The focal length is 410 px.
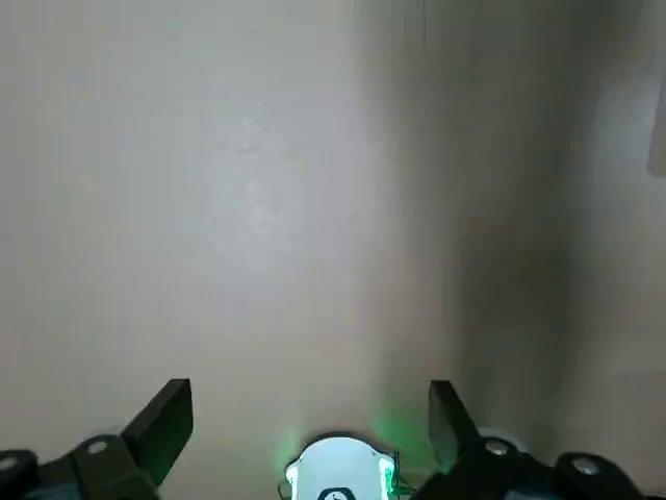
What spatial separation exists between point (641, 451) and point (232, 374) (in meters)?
0.710

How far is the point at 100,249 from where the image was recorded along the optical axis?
54.4 cm

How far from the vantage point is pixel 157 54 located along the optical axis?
44.9 cm

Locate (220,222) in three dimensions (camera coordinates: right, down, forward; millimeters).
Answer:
(-150, -44, 529)

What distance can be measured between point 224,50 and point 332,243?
0.261m

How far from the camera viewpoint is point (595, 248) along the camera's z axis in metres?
0.543

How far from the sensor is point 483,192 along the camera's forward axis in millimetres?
512

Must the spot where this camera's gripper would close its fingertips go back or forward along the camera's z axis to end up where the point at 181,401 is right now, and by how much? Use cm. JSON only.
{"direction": "back", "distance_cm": 2.2}

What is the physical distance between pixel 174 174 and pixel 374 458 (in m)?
0.546

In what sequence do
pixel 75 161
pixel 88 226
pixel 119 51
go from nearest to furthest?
pixel 119 51 < pixel 75 161 < pixel 88 226

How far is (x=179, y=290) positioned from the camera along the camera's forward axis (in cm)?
56.9

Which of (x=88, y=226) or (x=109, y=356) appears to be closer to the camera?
(x=88, y=226)

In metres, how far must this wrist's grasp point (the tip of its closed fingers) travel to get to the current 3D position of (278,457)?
0.632

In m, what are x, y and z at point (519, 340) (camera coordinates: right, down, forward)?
(0.277, 0.127, 0.602)

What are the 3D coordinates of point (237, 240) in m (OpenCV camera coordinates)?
(-0.129, -0.021, 0.539)

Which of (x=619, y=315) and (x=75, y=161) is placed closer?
(x=75, y=161)

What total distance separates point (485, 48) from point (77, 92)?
0.469 metres

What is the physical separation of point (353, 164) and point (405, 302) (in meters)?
0.211

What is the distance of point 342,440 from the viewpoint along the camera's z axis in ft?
2.199

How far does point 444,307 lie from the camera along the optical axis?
0.580 meters

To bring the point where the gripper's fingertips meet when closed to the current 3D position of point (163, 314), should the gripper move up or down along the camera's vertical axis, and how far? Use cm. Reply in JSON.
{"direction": "down", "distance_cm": 3.4}

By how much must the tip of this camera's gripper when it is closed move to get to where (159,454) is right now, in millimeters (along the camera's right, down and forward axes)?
(-43, 8, -39)

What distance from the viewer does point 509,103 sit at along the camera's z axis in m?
0.469

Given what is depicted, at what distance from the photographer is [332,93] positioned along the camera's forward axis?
18.31 inches

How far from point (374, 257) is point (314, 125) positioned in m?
0.188

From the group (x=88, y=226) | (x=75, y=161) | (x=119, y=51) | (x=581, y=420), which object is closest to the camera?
(x=119, y=51)

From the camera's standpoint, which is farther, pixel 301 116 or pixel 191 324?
pixel 191 324
